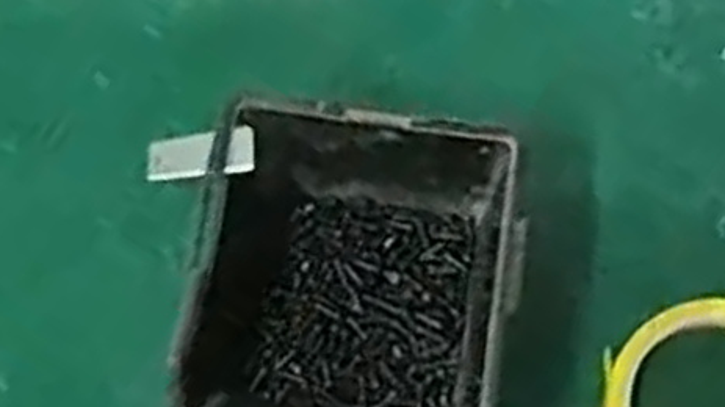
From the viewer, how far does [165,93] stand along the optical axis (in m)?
0.520

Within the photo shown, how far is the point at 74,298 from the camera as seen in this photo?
0.490 m

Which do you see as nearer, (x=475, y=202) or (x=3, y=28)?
(x=475, y=202)

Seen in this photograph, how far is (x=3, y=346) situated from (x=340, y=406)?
14.7cm

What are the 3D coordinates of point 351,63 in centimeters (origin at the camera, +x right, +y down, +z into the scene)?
(-0.5, -6.1, 51.6)

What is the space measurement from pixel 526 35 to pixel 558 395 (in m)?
0.162

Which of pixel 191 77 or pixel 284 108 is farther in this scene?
pixel 191 77

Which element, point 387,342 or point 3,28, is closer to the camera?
point 387,342

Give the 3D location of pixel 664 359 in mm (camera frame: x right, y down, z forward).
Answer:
(125, 64, 478)

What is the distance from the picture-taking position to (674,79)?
523 mm

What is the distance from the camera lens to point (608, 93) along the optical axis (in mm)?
519

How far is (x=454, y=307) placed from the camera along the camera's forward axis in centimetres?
47.5

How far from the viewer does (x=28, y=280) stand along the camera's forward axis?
49.7 centimetres

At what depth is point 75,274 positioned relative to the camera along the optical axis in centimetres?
49.5

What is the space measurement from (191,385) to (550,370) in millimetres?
149

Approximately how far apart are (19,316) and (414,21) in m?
0.216

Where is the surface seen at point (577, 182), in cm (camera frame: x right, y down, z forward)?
(9.3, -0.9, 50.4)

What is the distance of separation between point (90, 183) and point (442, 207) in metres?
0.155

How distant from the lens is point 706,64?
0.526 meters

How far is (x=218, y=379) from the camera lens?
0.456 m

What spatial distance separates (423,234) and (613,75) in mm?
116
